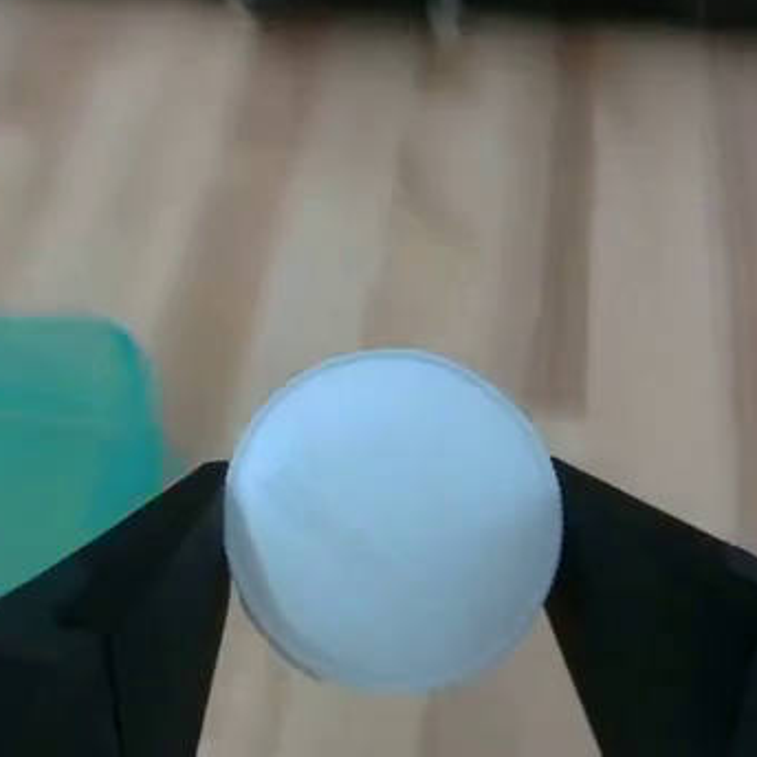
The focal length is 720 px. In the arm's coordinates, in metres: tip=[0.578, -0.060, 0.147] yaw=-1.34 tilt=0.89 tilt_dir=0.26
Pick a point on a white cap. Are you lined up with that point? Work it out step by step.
White cap: pixel (395, 502)
Going straight down, the gripper lands at: (376, 492)
Error right in the picture ≈ 0.001 m
Error up in the picture ≈ -0.008 m
Picture right, in the arm's axes = (cos(yaw), sin(yaw)) = (cos(-1.34), sin(-1.34)) = (0.229, -0.973)
Picture up, in the arm's axes = (-sin(yaw), cos(yaw)) = (0.973, 0.229)
Move = error right * picture right + error up * picture up = 0.001 * (0.229, -0.973) + (-0.008) * (0.973, 0.229) = (-0.008, -0.003) m
Target = tip + move = (0.578, -0.060) + (-0.008, -0.003) = (0.570, -0.063) m
Distance to move = sqrt((-0.008)^2 + (-0.003)^2) = 0.009 m
Lined up (within 0.02 m)? 0.009 < 0.02, so yes
